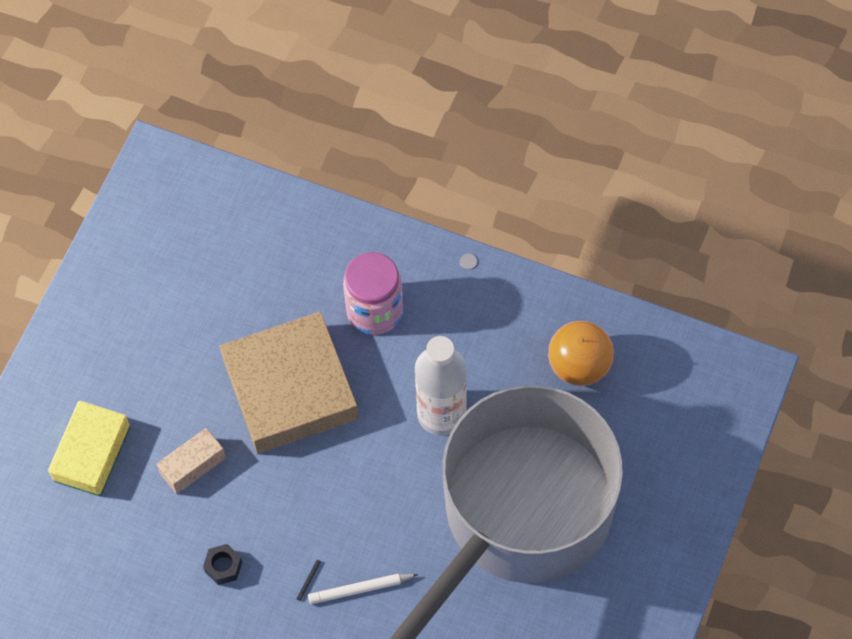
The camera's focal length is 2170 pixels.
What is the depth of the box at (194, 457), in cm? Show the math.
Physical size: about 7.4 cm
Edge pixels: (165, 479), (217, 441)
Size in the image = sqrt((217 - 165)^2 + (479 - 441)^2) = 64 px
Depth = focal length * physical size / size in the image = 2170 * 7.4 / 64 = 250.9 cm
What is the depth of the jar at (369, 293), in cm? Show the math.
Physical size: about 6.7 cm
Edge pixels: (345, 295), (401, 291)
Size in the image = sqrt((401 - 345)^2 + (295 - 291)^2) = 56 px
Depth = focal length * physical size / size in the image = 2170 * 6.7 / 56 = 259.6 cm
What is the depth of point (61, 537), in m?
2.503
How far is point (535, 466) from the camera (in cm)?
252.6
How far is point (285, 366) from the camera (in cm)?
254.3
